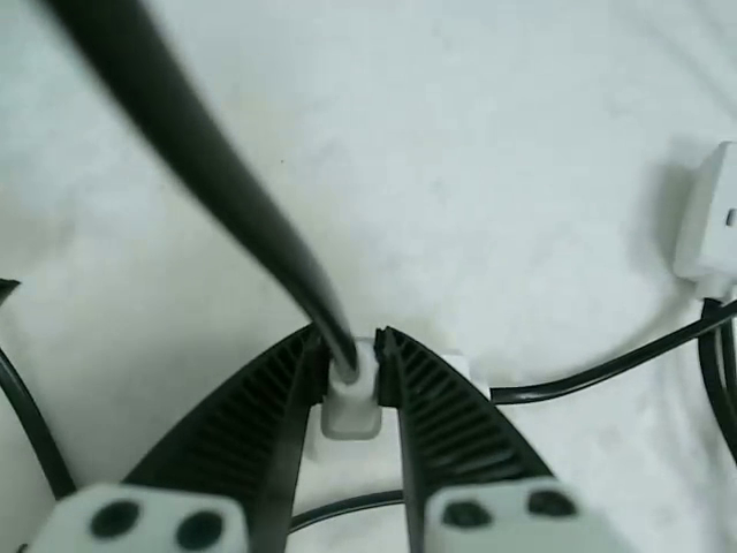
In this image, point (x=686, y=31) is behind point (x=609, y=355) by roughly 54 mm.
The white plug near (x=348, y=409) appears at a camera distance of 127 mm.
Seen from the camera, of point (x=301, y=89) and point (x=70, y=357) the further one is point (x=301, y=89).
